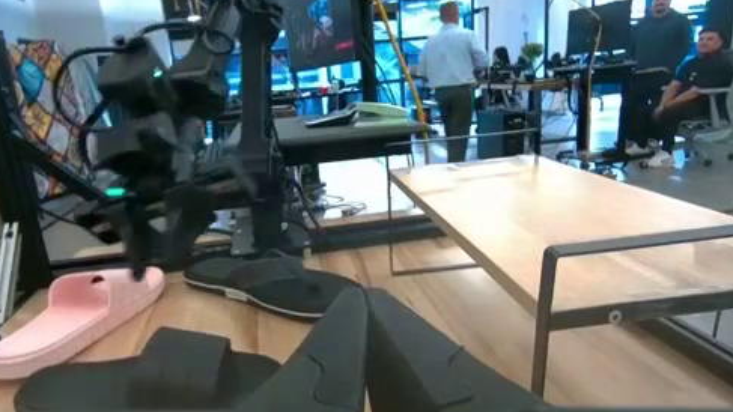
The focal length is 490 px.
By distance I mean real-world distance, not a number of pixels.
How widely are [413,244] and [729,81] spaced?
157.38 inches

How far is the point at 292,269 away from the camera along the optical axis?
58.7cm

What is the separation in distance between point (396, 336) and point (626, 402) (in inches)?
16.11

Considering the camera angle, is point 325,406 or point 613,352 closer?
point 325,406

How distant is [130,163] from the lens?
45.6 cm

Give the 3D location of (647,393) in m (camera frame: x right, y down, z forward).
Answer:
(0.230, 0.154, 0.417)

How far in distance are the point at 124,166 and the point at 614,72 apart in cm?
406.1

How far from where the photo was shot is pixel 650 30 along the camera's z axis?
12.446 feet

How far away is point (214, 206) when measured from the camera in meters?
0.475

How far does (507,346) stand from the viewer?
0.493 m

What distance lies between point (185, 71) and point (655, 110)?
408.2 cm

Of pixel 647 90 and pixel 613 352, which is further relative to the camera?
pixel 647 90

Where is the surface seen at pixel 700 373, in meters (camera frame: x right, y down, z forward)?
(0.285, 0.145, 0.441)

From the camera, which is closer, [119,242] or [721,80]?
[119,242]

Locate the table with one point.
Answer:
[598,232]

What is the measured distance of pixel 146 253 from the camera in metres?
0.454

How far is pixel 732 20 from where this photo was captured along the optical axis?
3.880m

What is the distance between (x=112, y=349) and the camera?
0.518 metres
